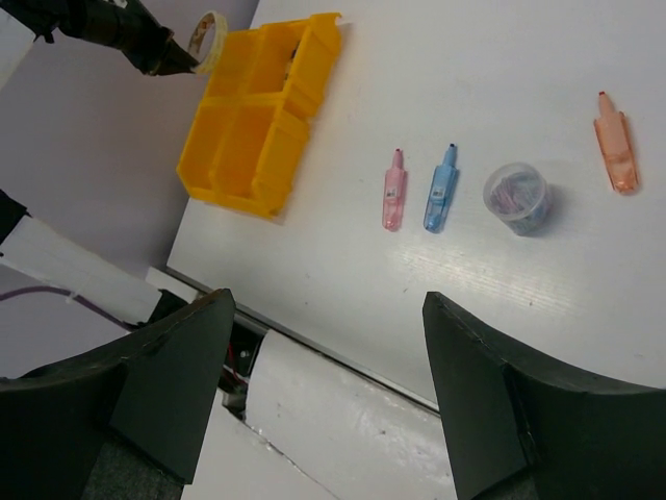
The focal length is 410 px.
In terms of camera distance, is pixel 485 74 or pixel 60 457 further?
pixel 485 74

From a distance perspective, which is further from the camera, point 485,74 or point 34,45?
point 34,45

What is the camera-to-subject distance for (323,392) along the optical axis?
0.54 metres

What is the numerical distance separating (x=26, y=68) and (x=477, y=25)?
2.291 ft

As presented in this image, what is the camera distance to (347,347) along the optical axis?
53.9 cm

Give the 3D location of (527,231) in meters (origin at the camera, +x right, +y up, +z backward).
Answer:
(0.195, 0.016, -0.429)

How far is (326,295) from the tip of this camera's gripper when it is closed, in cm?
43.4

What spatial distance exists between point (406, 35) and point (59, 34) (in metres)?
0.57

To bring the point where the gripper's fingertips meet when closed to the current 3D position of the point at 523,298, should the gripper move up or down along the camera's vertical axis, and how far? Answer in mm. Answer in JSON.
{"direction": "down", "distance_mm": 34}

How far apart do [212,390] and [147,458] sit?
4.3cm

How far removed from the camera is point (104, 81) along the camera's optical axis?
0.74 m

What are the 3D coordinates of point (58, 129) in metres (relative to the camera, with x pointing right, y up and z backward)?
(-0.492, 0.203, -0.700)

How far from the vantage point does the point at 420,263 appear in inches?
19.83

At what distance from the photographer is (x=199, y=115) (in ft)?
2.50

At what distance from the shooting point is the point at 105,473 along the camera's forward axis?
7.3 cm

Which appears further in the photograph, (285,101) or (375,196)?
(285,101)

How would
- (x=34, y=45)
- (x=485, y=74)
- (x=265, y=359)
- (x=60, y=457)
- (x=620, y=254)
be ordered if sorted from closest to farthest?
(x=60, y=457), (x=620, y=254), (x=485, y=74), (x=265, y=359), (x=34, y=45)

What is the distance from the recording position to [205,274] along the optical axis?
30.03 inches

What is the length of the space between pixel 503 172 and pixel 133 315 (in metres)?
0.49

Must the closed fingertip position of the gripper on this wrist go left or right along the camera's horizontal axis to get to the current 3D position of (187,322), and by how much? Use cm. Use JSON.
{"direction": "left", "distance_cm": 3.5}

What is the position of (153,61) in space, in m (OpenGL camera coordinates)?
(-0.281, 0.275, -0.602)

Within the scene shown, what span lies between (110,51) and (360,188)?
1.781 ft

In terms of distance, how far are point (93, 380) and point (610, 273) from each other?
0.43 metres

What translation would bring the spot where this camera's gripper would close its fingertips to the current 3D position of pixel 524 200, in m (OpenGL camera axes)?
(0.187, 0.065, -0.253)

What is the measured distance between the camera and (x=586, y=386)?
64 millimetres

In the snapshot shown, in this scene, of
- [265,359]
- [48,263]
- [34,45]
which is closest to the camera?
[48,263]

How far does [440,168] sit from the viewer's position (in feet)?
1.66
